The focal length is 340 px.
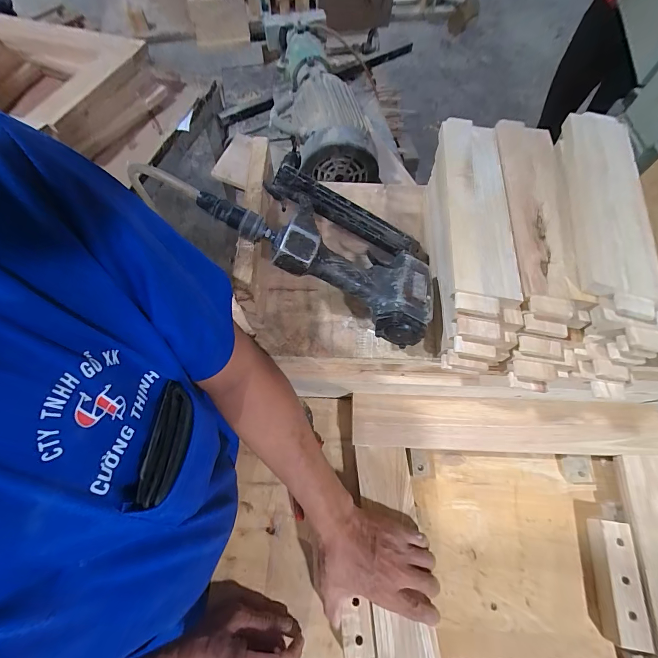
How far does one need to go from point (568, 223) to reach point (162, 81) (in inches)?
41.45

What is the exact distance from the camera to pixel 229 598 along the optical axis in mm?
440

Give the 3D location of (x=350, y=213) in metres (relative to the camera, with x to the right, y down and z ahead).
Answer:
(0.028, -0.149, 0.439)

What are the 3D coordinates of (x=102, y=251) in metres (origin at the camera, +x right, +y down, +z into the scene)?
(-0.127, -0.044, 0.191)

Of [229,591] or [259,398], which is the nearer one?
[259,398]

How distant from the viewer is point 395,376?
473 mm

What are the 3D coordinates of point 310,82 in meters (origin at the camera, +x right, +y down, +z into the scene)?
(-0.041, -0.536, 0.740)

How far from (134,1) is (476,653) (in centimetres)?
182.1

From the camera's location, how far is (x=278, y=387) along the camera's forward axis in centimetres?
38.0

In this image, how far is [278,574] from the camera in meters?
0.46

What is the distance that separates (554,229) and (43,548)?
52.4 centimetres

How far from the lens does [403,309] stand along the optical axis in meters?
0.38

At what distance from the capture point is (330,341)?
44.0cm

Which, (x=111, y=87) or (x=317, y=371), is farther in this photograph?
(x=111, y=87)

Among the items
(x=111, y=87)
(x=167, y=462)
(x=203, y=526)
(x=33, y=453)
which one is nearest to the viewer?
(x=33, y=453)

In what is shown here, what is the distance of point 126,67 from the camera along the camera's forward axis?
831 mm

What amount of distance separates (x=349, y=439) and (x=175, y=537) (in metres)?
0.28

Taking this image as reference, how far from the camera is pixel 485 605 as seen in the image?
44.7 cm

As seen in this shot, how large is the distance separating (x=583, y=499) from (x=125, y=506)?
59.2 cm

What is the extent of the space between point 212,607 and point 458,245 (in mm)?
544

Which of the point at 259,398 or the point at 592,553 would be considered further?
the point at 592,553

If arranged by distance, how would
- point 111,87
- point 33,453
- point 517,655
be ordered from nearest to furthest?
point 33,453
point 517,655
point 111,87

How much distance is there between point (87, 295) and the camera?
0.613 ft
